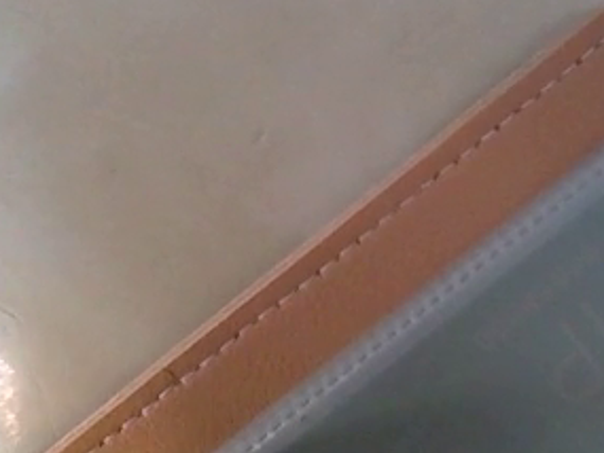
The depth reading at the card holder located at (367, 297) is 9.8cm.
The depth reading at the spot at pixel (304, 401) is 9.8cm.
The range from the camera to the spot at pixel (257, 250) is 10.2cm.
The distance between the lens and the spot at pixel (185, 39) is 9.8cm.
